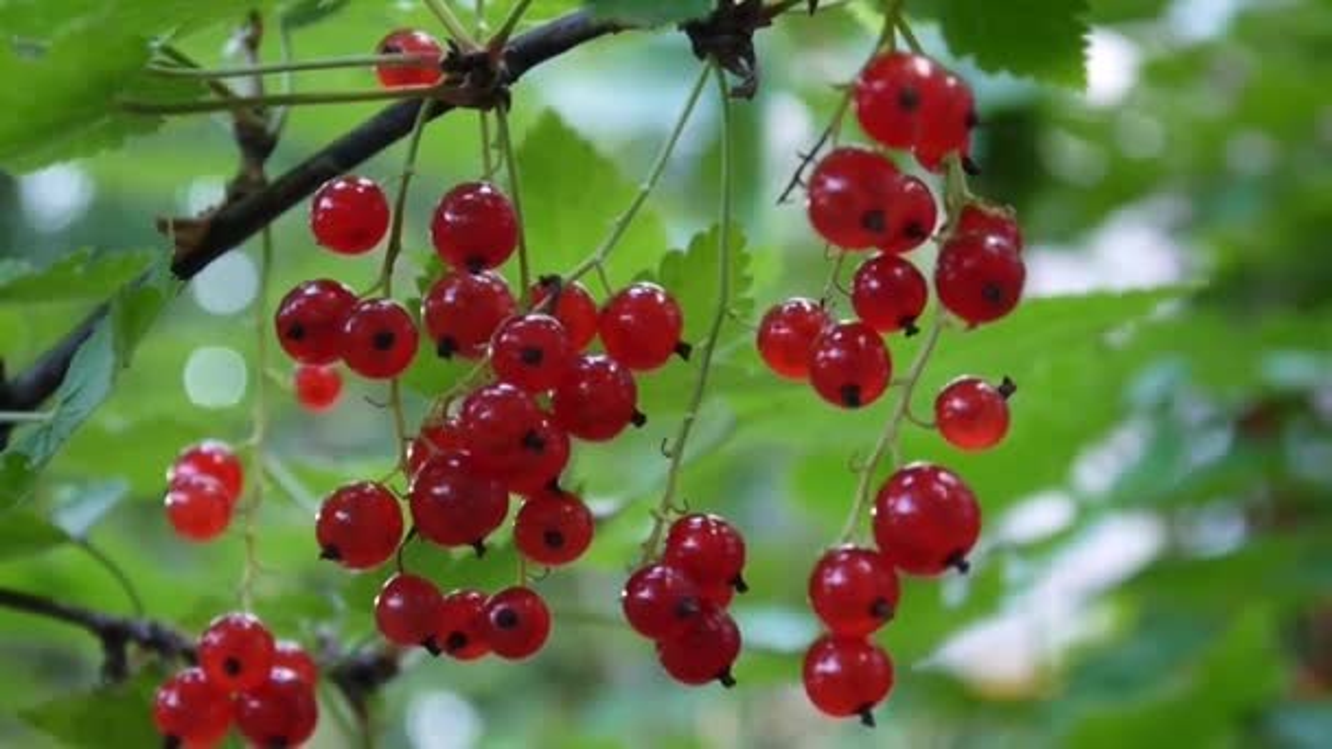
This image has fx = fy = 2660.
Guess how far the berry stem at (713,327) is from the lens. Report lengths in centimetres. 25.0 centimetres.
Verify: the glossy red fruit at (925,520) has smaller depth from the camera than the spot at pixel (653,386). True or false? True.
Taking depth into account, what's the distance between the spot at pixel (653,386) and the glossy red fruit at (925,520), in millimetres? 57 millimetres.
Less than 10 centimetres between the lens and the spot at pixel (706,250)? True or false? False.
